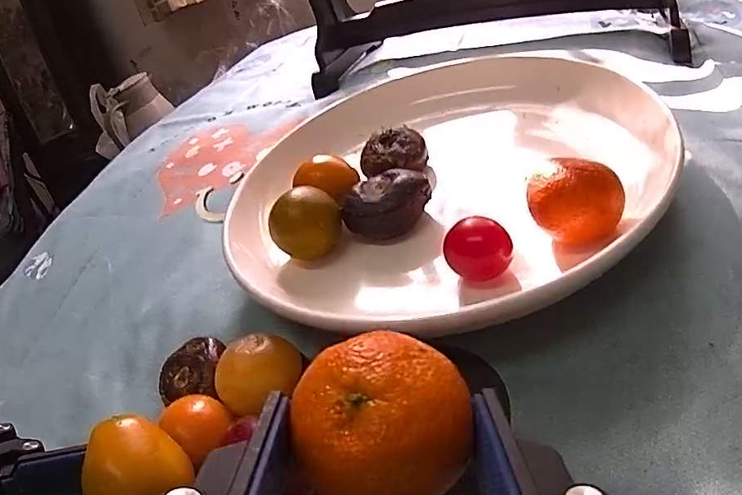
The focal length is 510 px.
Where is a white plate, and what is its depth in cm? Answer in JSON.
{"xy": [490, 119], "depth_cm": 32.6}
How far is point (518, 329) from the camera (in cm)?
20.1
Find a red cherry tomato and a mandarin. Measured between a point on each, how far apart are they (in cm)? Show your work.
Red cherry tomato: pixel (476, 246), depth ≈ 20.6 cm
Mandarin: pixel (380, 405), depth ≈ 10.4 cm
Offset in the image plane ≈ 5.5 cm
Depth offset = 20.6 − 10.4 = 10.2 cm
Distance = √(offset in the image plane² + depth offset²) = √(5.5² + 10.2²) = 11.6 cm
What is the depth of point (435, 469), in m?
0.102
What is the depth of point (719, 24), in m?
0.358
